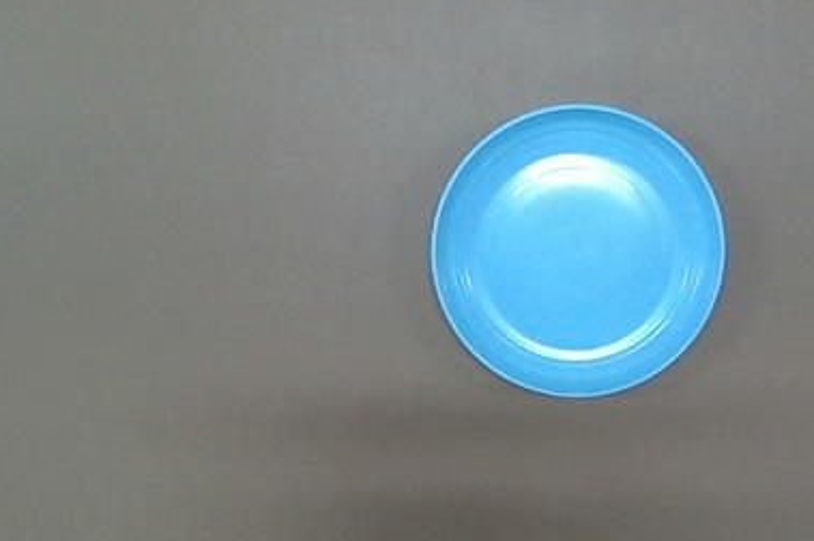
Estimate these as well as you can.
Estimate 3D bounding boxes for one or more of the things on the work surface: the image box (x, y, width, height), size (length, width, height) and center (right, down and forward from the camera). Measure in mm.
blue plate: [432, 105, 294, 292]; [193, 191, 21]; [117, -12, 567] mm

